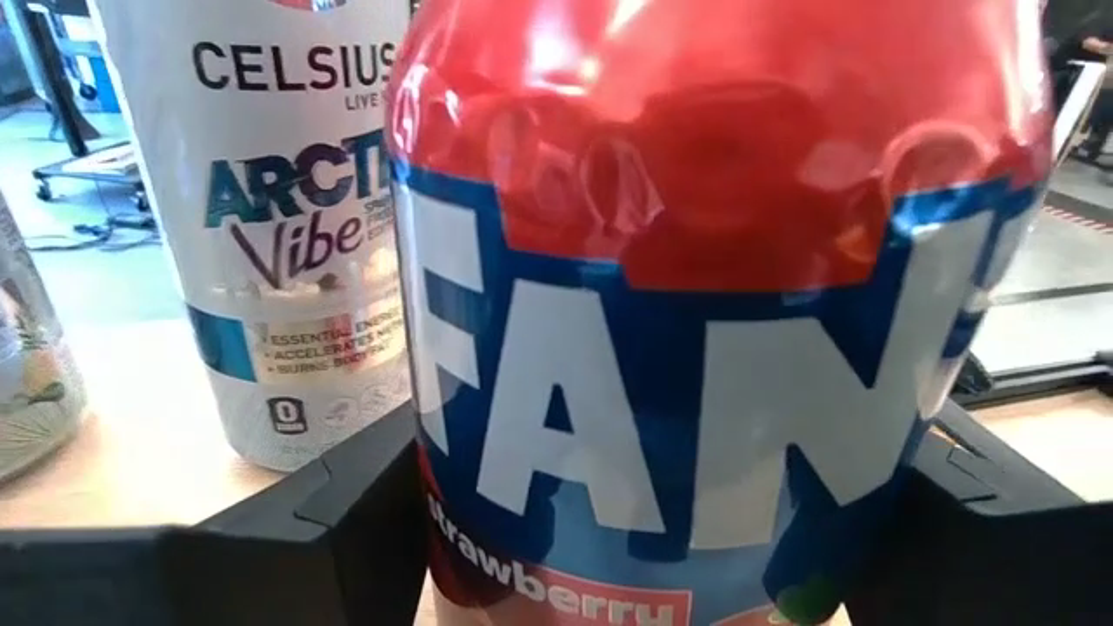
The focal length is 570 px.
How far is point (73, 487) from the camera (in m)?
0.139
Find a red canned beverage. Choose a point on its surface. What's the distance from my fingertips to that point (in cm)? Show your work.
Where the fingertips would meet: pixel (612, 416), depth ≈ 11.0 cm
Red canned beverage: pixel (720, 181), depth ≈ 4.5 cm
Forward = object depth − fingertip depth = 4.5 − 11.0 = -6.5 cm
Right of the fingertips ≈ 0.3 cm
Down from the fingertips ≈ -3.0 cm
Straight-line distance = √(forward² + right² + down²) = √((-6.5)² + 0.3² + (-3.0)²) = 7.2 cm
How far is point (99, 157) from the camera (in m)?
3.088
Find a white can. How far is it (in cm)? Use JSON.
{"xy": [253, 77], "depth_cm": 9.5}
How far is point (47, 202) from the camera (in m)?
2.833
